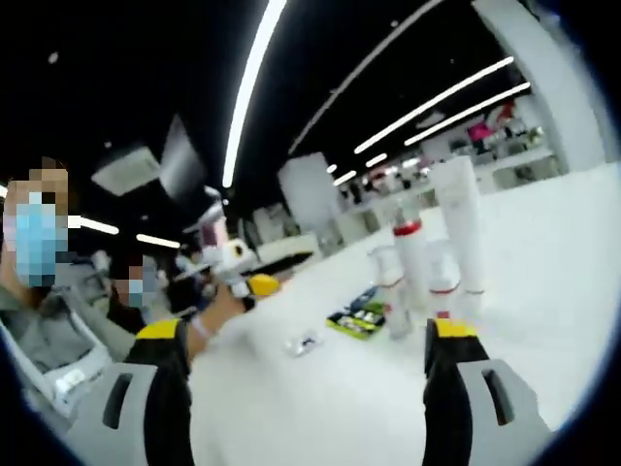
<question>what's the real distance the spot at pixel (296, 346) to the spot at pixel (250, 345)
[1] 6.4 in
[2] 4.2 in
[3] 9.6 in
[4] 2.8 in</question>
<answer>2</answer>
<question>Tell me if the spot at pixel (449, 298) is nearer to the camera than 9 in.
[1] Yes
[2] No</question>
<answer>1</answer>
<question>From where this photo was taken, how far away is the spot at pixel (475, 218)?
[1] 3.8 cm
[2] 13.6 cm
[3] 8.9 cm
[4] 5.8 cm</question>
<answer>2</answer>
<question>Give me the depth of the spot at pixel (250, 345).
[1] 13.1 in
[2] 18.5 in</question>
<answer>1</answer>
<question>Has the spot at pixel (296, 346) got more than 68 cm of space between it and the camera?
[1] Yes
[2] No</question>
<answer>2</answer>
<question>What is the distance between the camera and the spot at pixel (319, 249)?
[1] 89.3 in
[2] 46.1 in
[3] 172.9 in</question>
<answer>1</answer>
